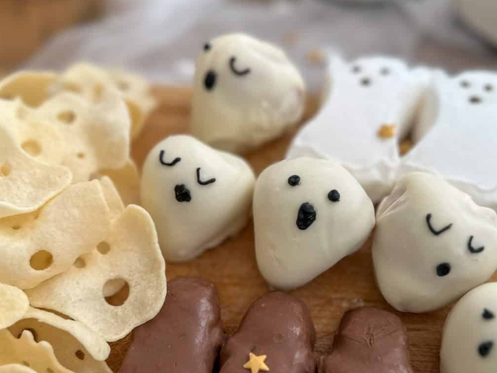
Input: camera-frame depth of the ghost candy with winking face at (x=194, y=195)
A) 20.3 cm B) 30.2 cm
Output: B)
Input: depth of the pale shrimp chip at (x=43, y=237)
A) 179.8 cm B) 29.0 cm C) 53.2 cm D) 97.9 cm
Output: B)
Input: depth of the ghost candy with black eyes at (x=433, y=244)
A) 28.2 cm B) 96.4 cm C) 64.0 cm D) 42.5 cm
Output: A)
